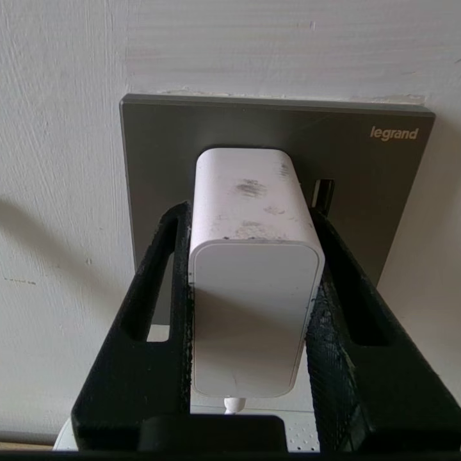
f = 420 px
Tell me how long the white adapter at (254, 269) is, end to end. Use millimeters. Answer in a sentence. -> The estimate for the length of the white adapter at (254, 269) is 72 mm.
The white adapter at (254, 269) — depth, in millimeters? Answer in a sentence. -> From where the picture was taken, the white adapter at (254, 269) is about 93 mm away.
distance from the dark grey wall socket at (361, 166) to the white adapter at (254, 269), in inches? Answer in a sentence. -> The distance of the dark grey wall socket at (361, 166) from the white adapter at (254, 269) is about 2.1 in.
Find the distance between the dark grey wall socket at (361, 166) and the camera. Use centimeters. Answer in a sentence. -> In this image, the depth of the dark grey wall socket at (361, 166) is roughly 12.3 cm.
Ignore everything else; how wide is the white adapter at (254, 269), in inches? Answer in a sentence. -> The physical width of the white adapter at (254, 269) comes out to 1.2 in.
